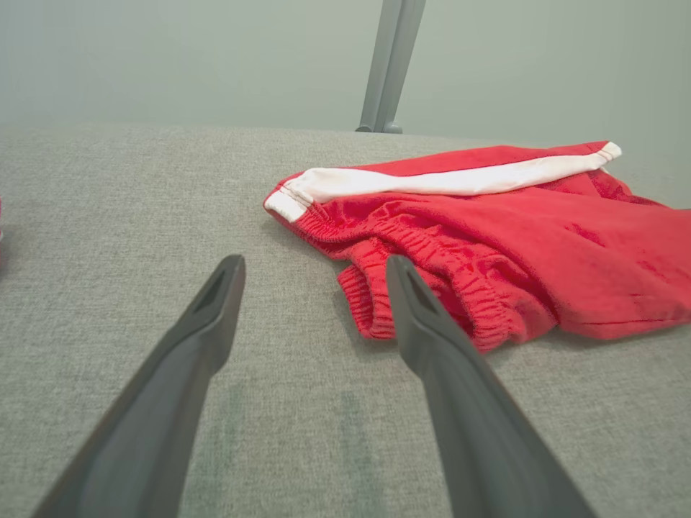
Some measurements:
the point at (x=127, y=250) camera depth ... 7.1 inches
camera-to-point at (x=513, y=375) distance ... 6.7 inches
estimated 3D distance, the elastic waistband at (x=474, y=289) to the point at (x=329, y=399) ... 3.0 inches
depth reading for the point at (x=247, y=401) ... 5.5 inches
the elastic waistband at (x=474, y=289) depth from viewpoint ... 5.9 inches
the point at (x=329, y=399) distance from viewpoint ... 5.8 inches
larger camera distance the point at (x=153, y=316) or the point at (x=114, y=87) ... The point at (x=114, y=87)
